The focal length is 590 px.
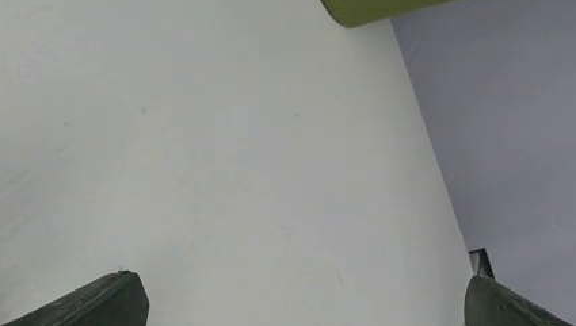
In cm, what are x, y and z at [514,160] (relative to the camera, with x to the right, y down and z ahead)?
(27.0, -0.3, 69.0)

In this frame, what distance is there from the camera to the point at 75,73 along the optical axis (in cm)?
24.5

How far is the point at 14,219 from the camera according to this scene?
0.206 m

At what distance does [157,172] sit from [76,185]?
0.047 m

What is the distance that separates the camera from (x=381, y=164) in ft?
1.682

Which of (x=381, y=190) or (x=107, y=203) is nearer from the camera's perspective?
(x=107, y=203)

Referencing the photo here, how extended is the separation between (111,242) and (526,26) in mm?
521

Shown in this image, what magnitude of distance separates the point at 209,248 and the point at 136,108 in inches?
2.95

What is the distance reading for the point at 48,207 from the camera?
21.9 centimetres

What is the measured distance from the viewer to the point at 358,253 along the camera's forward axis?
436mm

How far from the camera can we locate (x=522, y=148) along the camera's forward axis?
679mm

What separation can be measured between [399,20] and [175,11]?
387 mm

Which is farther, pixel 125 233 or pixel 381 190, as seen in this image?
pixel 381 190

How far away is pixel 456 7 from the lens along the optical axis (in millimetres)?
625

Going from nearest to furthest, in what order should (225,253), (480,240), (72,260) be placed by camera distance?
(72,260)
(225,253)
(480,240)

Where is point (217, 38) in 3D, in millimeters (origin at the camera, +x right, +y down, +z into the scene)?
(-38, -68, 337)

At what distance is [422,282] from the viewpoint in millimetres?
546

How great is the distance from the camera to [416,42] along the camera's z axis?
0.653 metres

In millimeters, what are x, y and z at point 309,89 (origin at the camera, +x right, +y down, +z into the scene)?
(16, -51, 423)

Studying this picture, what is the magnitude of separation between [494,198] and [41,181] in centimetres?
61.4

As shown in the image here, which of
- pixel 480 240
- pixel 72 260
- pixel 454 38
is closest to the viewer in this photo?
pixel 72 260

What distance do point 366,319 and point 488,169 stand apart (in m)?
0.354

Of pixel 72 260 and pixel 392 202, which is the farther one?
pixel 392 202
